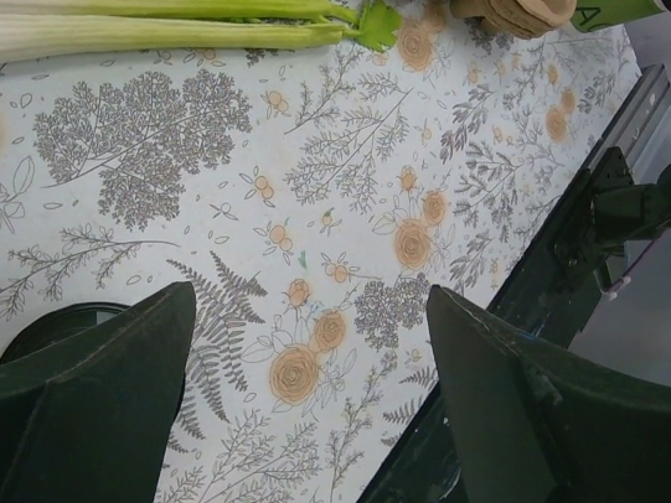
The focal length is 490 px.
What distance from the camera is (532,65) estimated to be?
20.39 inches

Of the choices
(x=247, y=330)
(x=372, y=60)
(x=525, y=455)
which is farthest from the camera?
(x=372, y=60)

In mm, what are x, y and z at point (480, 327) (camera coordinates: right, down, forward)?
(31, 17, 108)

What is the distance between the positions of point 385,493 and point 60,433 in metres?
0.371

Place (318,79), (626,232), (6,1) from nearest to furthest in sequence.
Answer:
(6,1), (318,79), (626,232)

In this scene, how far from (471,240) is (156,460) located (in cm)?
38.2

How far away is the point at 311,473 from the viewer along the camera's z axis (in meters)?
0.349

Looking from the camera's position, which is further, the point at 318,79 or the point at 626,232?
the point at 626,232

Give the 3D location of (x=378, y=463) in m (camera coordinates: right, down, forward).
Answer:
(0.034, 0.166, 0.385)

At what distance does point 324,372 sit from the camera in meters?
0.357

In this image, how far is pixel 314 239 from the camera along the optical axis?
0.352 m

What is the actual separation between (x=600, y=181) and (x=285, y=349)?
451 mm

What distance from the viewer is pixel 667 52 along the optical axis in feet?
2.237

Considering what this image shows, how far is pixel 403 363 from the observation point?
0.403m

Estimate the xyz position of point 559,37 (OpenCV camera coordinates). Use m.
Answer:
(0.254, -0.243, 0.550)

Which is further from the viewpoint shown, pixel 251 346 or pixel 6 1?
pixel 251 346

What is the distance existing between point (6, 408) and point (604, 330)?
25.79 inches

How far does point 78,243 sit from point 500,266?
1.221ft

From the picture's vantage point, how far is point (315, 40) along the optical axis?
332 mm

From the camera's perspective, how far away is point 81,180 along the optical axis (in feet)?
0.859

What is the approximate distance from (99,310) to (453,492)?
342 mm

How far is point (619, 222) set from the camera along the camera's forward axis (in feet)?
1.764

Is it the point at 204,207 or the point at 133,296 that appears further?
the point at 204,207
